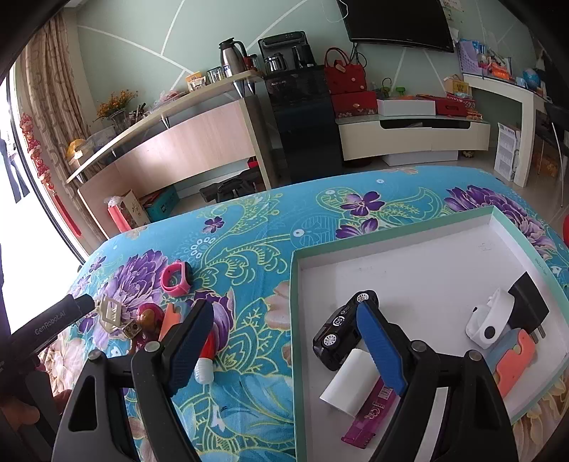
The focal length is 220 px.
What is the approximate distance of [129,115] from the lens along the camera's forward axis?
1136mm

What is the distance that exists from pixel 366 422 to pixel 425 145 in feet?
5.003

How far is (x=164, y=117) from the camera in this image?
108.4 cm

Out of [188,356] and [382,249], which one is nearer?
[188,356]

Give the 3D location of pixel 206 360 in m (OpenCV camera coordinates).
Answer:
(-0.073, 0.110, 0.177)

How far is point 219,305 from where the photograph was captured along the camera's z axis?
0.801 ft

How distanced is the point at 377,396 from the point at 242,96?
1038mm

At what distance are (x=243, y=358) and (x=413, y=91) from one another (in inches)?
74.34

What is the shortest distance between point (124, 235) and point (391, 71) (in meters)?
1.815

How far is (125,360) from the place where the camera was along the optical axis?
0.061 meters

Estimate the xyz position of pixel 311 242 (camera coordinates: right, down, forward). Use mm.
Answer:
(36, -3, 280)

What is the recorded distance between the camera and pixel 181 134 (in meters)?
1.200

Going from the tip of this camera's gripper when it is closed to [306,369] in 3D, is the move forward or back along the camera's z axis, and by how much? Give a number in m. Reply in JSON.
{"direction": "forward", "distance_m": 0.031}

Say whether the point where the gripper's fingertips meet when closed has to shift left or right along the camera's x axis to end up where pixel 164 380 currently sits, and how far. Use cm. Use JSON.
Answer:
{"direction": "left", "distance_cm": 4.3}

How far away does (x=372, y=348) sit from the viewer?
88 mm

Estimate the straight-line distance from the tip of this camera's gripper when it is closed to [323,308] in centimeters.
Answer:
8.7

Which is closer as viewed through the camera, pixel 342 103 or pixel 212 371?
pixel 212 371

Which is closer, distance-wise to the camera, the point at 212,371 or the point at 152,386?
the point at 152,386

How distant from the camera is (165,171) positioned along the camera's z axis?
1369 mm

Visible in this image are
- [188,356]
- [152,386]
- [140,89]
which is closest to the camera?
[152,386]

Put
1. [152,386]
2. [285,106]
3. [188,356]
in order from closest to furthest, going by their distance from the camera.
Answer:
[152,386] < [188,356] < [285,106]

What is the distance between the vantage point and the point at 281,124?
1.054m

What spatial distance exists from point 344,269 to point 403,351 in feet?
0.543

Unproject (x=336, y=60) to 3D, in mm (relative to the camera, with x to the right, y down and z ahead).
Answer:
(343, -1178, 994)

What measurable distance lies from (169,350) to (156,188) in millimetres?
1743

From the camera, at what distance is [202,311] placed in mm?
99

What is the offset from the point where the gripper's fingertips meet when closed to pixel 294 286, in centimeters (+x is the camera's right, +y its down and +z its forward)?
(1.0, 0.5, 8.0)
